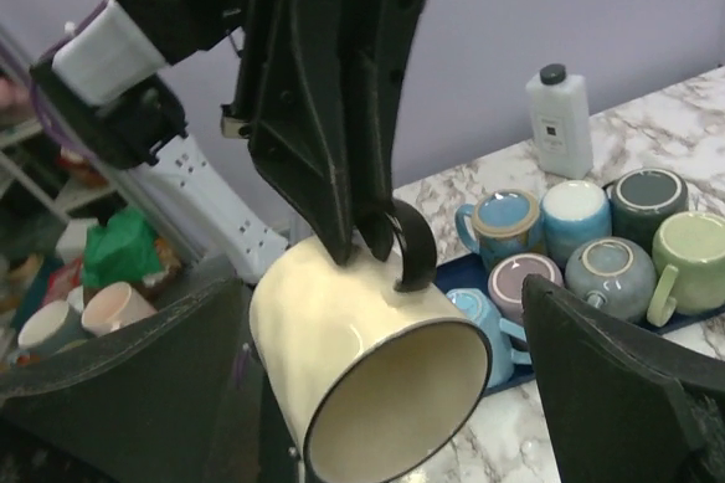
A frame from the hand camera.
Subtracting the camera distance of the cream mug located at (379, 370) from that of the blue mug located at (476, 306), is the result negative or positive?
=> positive
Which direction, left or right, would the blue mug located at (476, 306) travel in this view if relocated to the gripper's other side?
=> left
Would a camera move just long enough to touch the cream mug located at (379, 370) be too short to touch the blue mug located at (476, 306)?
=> yes
